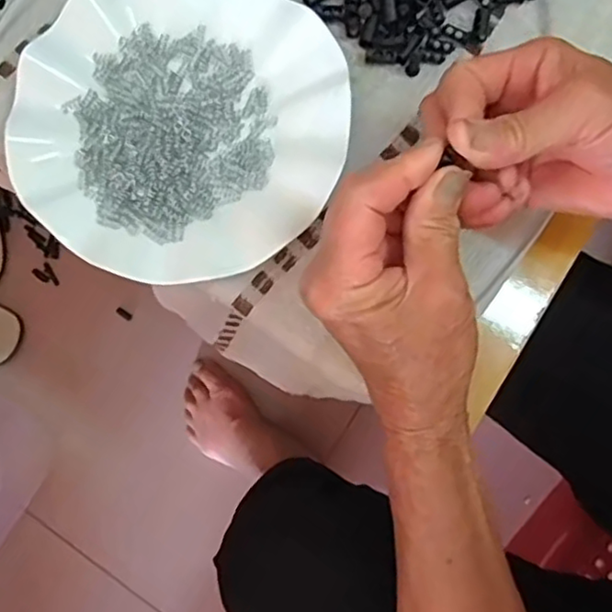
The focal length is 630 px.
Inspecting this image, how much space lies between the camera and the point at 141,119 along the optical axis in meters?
0.35

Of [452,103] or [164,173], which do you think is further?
[164,173]

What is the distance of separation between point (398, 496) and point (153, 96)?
25.3 cm

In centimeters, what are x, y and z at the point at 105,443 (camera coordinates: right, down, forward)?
(-26.2, 17.7, 81.0)

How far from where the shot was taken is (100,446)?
2.654 feet

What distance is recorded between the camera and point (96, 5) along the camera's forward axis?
0.35 meters

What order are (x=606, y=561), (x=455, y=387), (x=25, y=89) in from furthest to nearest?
1. (x=606, y=561)
2. (x=25, y=89)
3. (x=455, y=387)

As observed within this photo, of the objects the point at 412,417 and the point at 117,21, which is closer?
the point at 412,417

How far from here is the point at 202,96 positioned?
1.167ft

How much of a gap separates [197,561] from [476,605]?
57.8 cm

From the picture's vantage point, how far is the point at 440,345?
0.910 ft

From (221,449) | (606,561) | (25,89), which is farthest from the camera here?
(221,449)

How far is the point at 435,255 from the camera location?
0.913ft

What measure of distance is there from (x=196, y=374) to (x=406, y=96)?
0.53 meters

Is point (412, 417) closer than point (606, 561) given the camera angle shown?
Yes

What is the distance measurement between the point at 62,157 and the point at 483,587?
1.011 feet

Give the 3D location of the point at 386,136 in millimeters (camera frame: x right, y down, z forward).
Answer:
(46, -100, 368)

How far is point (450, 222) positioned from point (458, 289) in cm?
3.1

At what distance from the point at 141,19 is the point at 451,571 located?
33.8cm

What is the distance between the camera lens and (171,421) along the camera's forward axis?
81.3cm

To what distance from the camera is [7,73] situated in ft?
1.18

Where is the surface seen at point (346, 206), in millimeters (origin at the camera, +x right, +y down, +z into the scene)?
(17, -44, 275)

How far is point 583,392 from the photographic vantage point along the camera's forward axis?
1.542 feet
